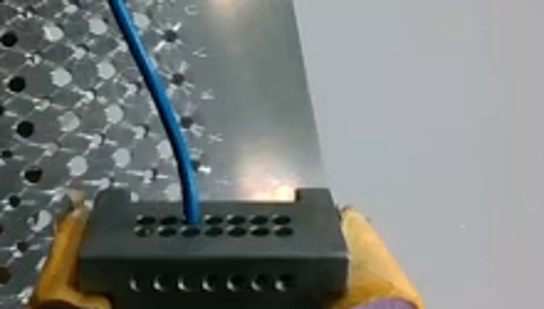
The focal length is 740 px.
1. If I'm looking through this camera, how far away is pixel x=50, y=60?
12.4 in
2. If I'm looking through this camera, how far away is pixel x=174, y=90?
13.1 in
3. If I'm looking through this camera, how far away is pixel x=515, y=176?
15.5 in
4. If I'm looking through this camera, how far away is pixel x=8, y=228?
12.2 in
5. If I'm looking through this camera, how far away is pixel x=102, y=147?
12.7 in
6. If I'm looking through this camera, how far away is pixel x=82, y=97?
12.6 in
